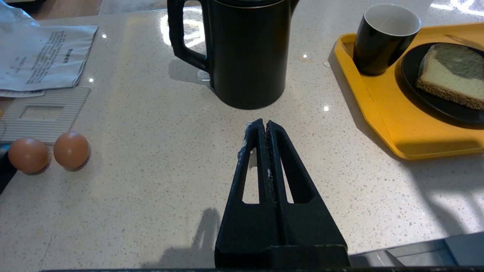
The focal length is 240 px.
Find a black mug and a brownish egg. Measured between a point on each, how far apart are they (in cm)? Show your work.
Black mug: at (390, 25), depth ≈ 42.8 cm
Brownish egg: at (27, 150), depth ≈ 34.5 cm
Difference in the image plane ≈ 61.0 cm
Depth difference = 42.8 - 34.5 = 8.3 cm
Straight-line distance = √(difference in the image plane² + depth difference²) = √(61.0² + 8.3²) = 61.6 cm
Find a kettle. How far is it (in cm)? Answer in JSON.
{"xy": [246, 23], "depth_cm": 29.4}
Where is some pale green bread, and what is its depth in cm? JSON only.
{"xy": [451, 72], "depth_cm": 43.4}
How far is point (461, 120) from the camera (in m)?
0.385
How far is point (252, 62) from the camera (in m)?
0.341
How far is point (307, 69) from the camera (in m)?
0.476
